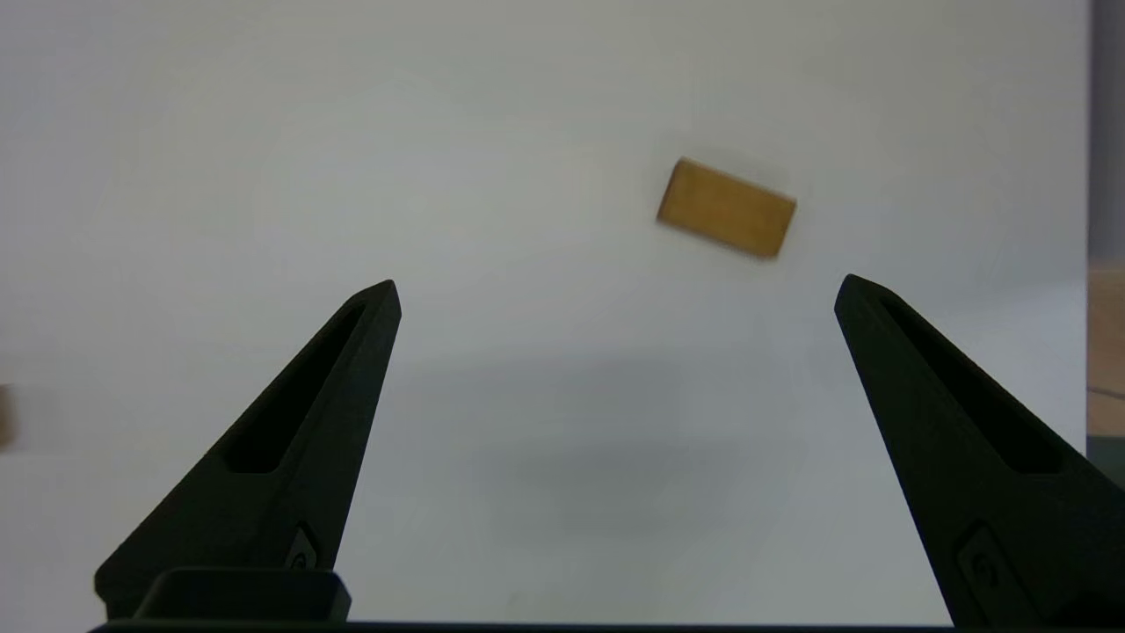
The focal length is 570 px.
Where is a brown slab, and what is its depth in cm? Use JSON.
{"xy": [727, 207], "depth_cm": 30.2}
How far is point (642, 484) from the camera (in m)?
0.321
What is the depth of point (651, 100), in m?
0.323
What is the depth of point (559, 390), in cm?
32.2
